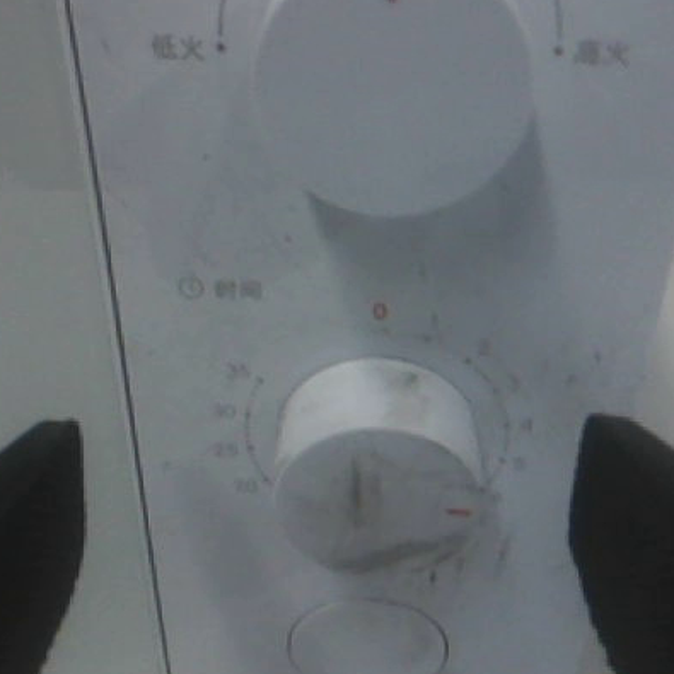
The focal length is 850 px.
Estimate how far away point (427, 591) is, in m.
0.180
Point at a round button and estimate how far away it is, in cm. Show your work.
Pixel: (364, 649)
Edges: (289, 649), (446, 649)
Size in pixels = 446 - 289 = 157 px
Physical size ≈ 3.5 cm
Distance from the camera = focal length × physical size / size in pixels = 850 × 3.5 / 157 = 18.9 cm
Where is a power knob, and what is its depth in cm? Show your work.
Pixel: (393, 86)
Edges: (260, 82), (529, 82)
Size in pixels = 529 - 260 = 269 px
Physical size ≈ 3.4 cm
Distance from the camera = focal length × physical size / size in pixels = 850 × 3.4 / 269 = 10.7 cm
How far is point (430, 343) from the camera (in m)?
0.148
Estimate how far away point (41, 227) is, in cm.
14.2
